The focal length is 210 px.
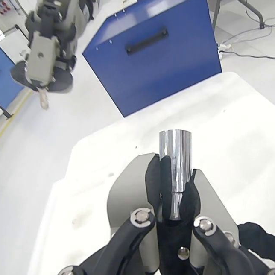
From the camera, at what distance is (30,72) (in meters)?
0.226

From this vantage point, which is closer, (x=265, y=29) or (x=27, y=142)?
(x=265, y=29)

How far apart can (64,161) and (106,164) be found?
1.635m

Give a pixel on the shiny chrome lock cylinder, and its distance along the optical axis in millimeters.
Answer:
(176, 158), 123 millimeters

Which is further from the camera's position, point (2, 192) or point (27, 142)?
point (27, 142)

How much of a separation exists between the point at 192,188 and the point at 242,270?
53mm

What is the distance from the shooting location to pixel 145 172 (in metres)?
0.111

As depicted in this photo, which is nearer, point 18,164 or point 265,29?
point 265,29

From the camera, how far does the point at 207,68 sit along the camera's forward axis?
0.710 m

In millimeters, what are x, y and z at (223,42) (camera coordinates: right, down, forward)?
(973, -1076, 2352)

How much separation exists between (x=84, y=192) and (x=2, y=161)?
9.128 ft

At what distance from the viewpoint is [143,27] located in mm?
664

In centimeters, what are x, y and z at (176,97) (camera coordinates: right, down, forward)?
(12.8, -12.9, 68.2)

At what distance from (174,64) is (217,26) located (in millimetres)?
2608

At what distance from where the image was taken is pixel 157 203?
109 mm

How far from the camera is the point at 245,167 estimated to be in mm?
354

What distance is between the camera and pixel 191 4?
620mm

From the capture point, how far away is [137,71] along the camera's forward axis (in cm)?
73.3
